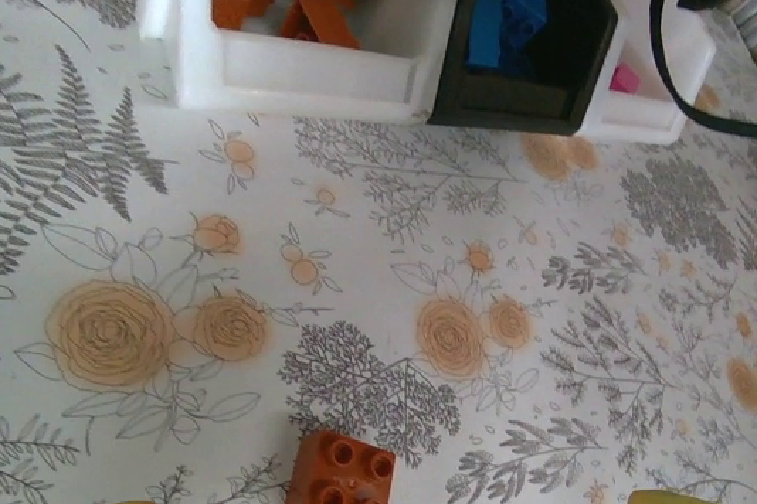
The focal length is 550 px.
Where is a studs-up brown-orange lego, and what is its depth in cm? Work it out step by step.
Location: (338, 497)
Edge pixels: (292, 473), (389, 497)
Apparent span = √((389 - 292)² + (497 - 473)²) = 100 px
Physical span ≈ 3.5 cm
Depth = focal length · physical span / apparent span = 550 · 3.5 / 100 = 19.2 cm
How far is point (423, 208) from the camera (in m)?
0.288
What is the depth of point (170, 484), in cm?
18.1
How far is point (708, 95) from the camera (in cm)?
55.8
